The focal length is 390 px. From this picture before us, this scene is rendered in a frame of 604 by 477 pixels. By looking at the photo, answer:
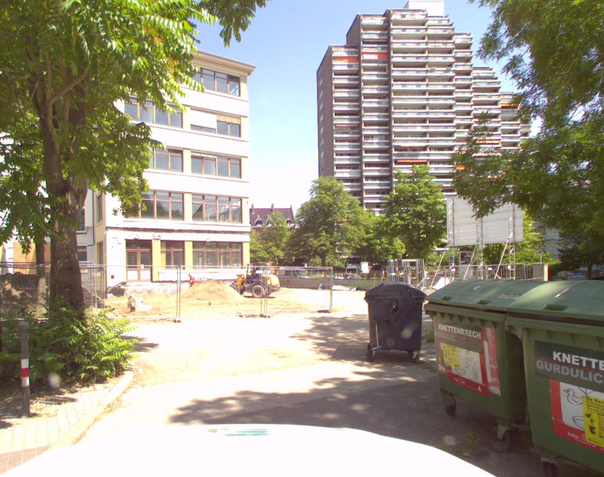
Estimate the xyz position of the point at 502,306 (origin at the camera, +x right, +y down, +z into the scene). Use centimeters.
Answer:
(148, 53, 329)

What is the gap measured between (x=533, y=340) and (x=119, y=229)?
3148 cm

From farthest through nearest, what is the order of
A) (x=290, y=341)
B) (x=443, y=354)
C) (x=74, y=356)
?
(x=290, y=341) > (x=74, y=356) > (x=443, y=354)

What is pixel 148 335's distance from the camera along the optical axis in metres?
10.2

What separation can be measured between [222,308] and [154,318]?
4.85 meters

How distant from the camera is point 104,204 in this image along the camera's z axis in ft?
97.3

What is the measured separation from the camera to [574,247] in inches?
1876

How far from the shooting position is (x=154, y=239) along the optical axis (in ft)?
104

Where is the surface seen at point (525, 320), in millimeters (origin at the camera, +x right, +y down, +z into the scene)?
(1556, 593, 3105)

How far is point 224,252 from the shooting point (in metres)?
35.9

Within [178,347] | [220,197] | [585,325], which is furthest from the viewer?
[220,197]

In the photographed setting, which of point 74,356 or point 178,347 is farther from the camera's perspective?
point 178,347

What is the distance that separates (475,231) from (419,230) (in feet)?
23.5

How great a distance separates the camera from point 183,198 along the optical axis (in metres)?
33.7

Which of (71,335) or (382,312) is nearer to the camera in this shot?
(71,335)

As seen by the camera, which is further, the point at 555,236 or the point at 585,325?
the point at 555,236

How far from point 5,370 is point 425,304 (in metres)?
5.62

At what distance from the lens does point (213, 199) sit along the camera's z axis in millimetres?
36704

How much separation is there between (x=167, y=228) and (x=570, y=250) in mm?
42491

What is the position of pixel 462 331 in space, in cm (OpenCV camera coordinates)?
(151, 91, 409)

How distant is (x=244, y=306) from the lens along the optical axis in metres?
19.6

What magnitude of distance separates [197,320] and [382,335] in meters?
8.53

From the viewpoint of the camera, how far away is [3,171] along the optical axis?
430cm
